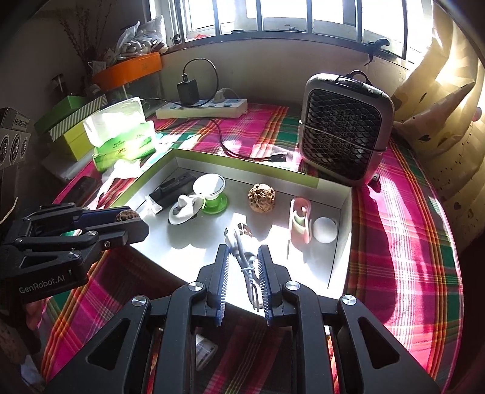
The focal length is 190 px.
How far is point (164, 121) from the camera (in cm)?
43.5
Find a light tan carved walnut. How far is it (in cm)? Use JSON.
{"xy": [262, 197], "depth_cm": 18.4}
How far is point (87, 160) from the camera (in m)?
0.360
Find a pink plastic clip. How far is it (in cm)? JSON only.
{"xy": [300, 221], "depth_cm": 17.3}
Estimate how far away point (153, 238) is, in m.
0.186
